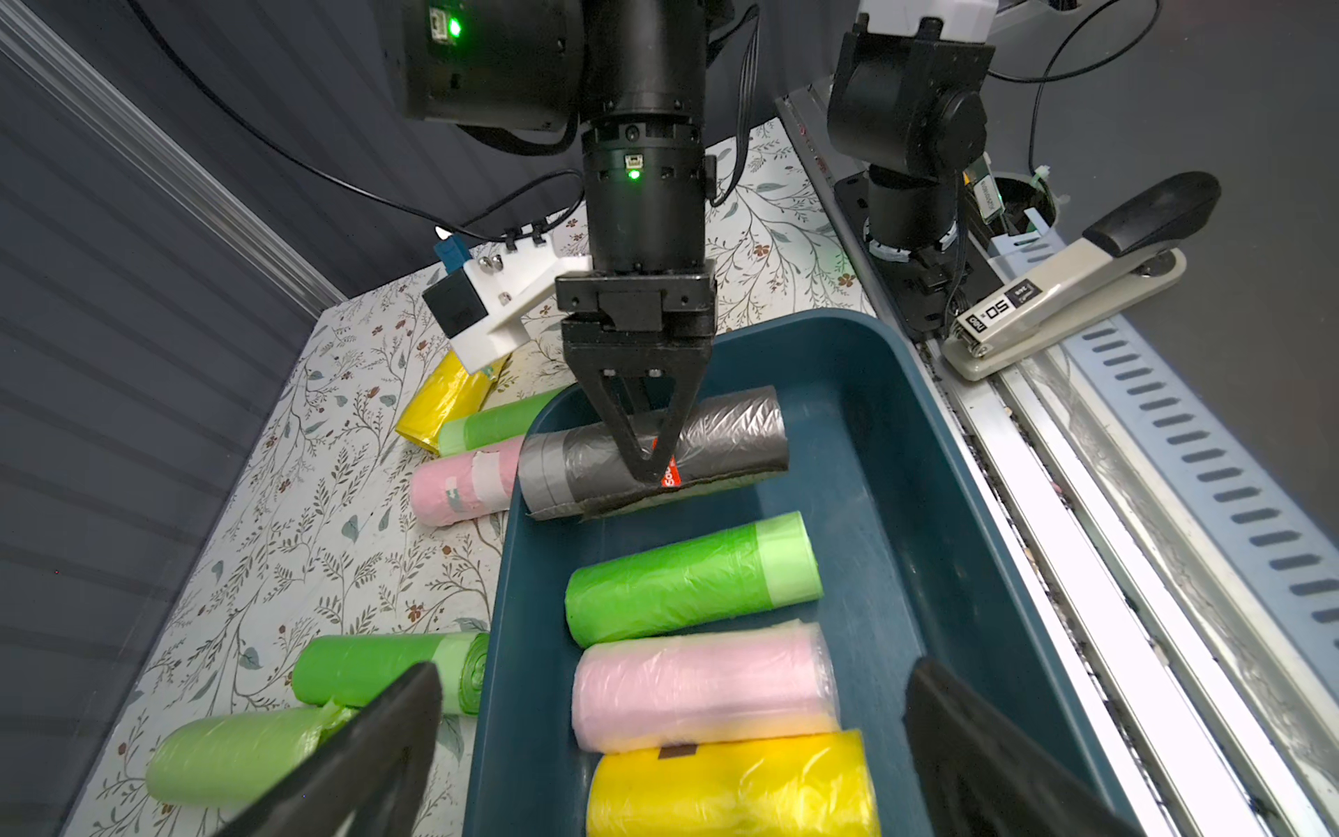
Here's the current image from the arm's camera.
real length of the pink roll seen at (x=741, y=684)? 12.8 cm
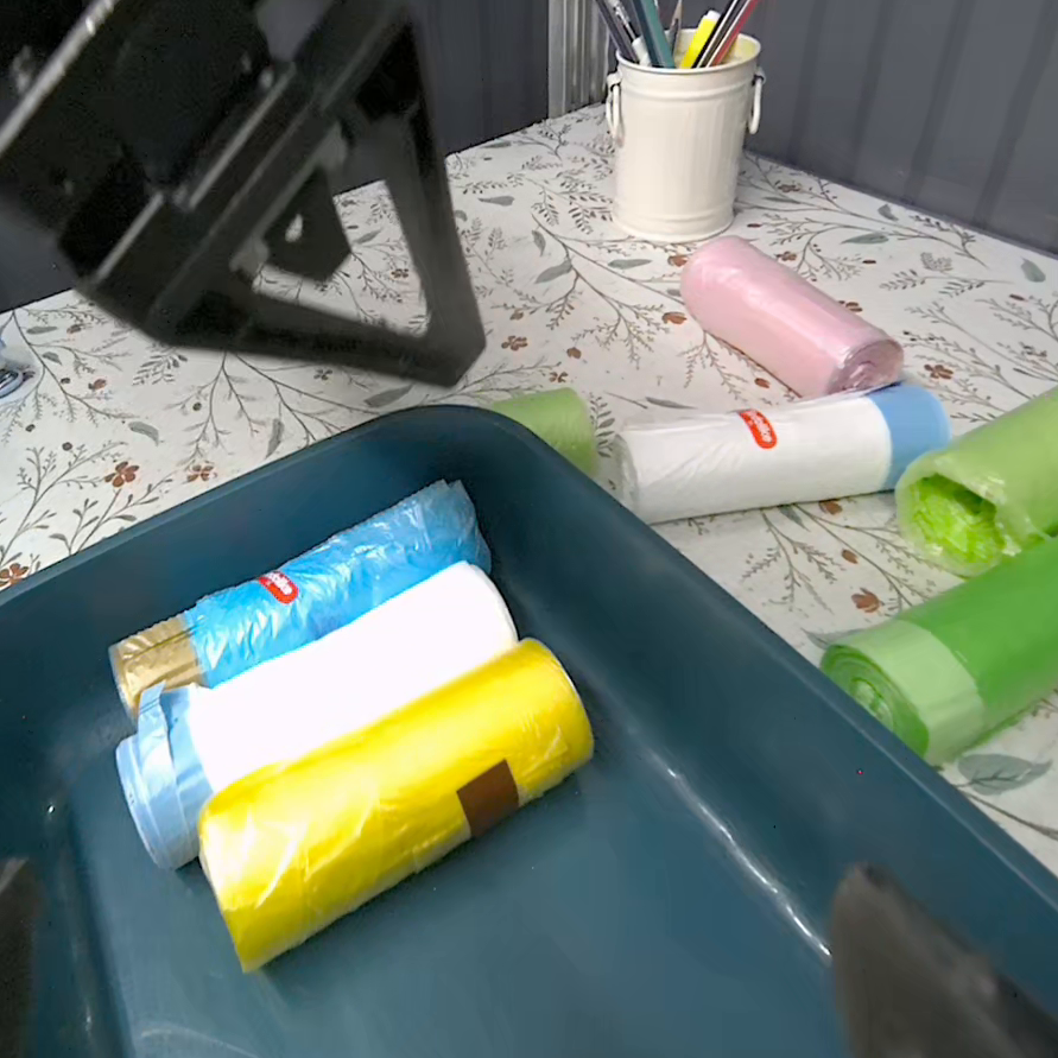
real length of the yellow roll seen at (x=344, y=818)? 12.6 cm
